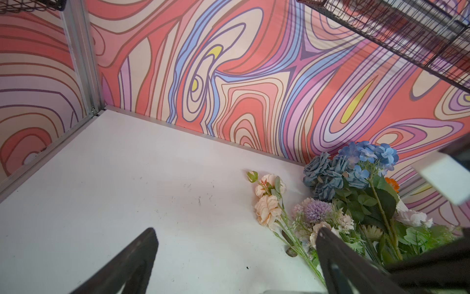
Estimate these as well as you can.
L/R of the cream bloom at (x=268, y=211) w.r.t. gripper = right
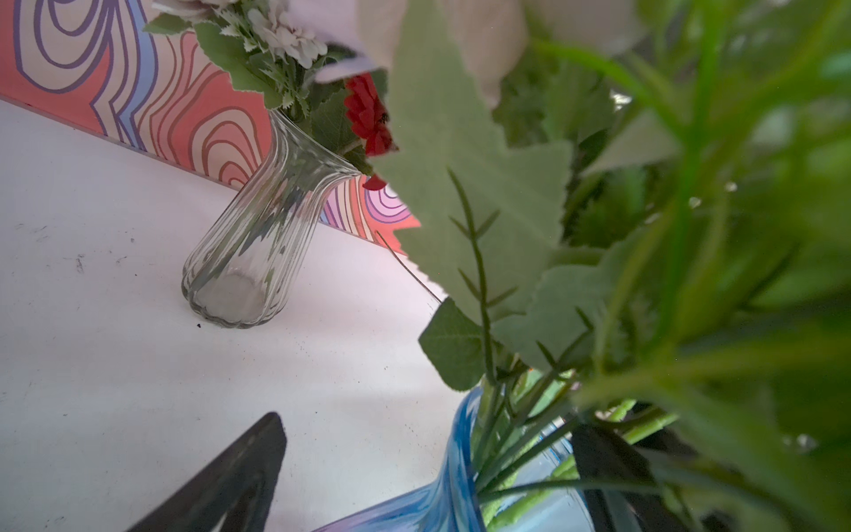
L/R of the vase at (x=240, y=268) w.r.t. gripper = left
